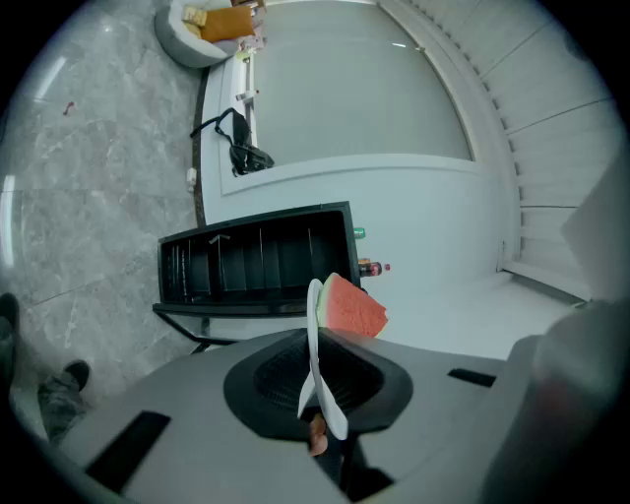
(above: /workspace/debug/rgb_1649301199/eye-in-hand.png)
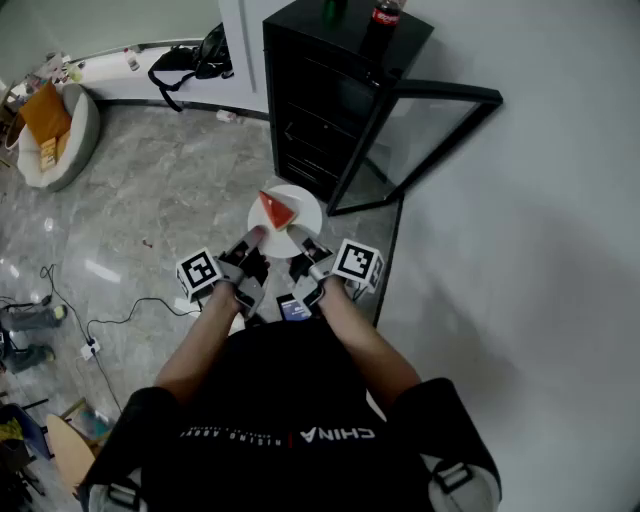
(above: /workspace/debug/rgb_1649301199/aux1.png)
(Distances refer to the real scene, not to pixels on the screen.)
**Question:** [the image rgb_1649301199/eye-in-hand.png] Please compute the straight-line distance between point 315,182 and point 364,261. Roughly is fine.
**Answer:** 57 centimeters

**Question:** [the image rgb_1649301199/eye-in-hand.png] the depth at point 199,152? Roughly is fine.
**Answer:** Somewhere near 87 centimeters.

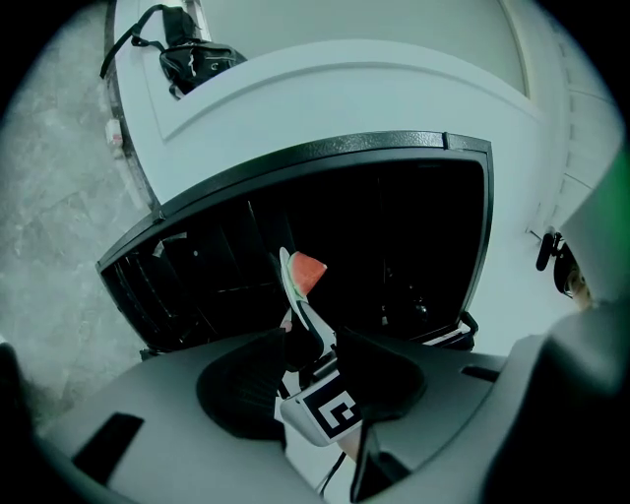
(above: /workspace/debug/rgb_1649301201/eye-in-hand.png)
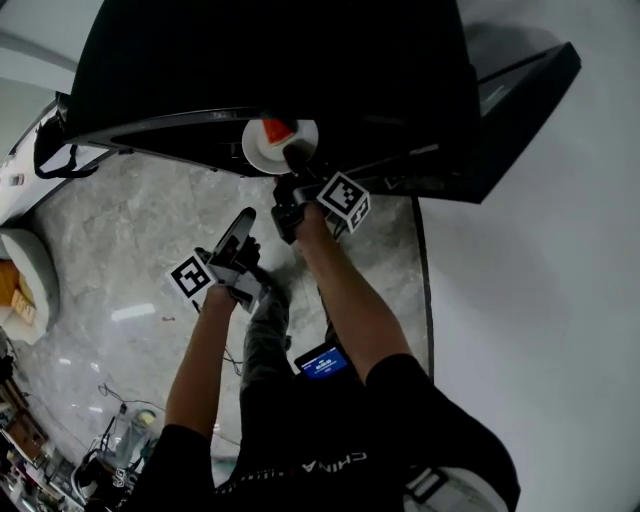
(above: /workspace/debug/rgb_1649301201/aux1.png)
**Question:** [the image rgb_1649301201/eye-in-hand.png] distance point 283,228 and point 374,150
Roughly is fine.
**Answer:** Just about 35 centimeters.

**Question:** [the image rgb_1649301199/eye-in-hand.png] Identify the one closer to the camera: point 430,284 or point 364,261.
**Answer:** Point 364,261 is in front.

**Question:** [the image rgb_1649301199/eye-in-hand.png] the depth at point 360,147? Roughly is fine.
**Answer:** Around 93 centimeters.

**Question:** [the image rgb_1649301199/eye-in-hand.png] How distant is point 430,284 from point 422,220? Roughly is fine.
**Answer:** Somewhere around 44 centimeters.

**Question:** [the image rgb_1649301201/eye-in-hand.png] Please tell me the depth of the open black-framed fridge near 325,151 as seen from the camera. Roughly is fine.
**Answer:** Maybe 13 centimeters.

